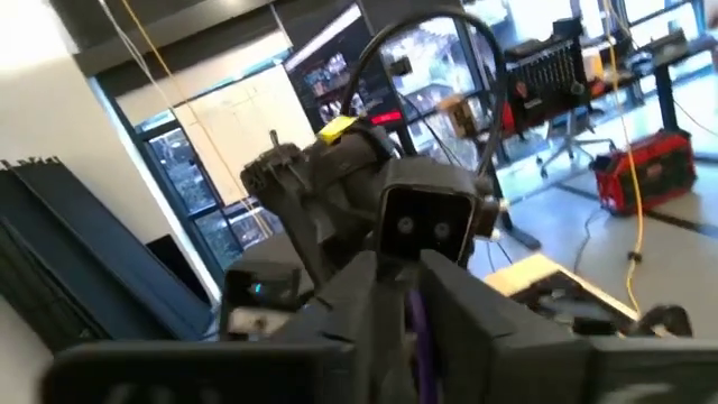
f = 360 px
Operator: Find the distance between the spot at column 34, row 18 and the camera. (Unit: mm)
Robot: Roughly 2635 mm from the viewpoint.
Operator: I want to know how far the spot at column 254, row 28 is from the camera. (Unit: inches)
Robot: I'd estimate 116.3 in.
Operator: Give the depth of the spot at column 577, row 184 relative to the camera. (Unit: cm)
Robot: The depth is 281.8 cm.
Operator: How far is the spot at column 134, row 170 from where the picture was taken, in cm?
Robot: Looks like 298.8 cm.
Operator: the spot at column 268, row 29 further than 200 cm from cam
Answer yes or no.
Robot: yes
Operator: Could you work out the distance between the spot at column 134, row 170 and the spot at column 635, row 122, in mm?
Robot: They're about 4067 mm apart.
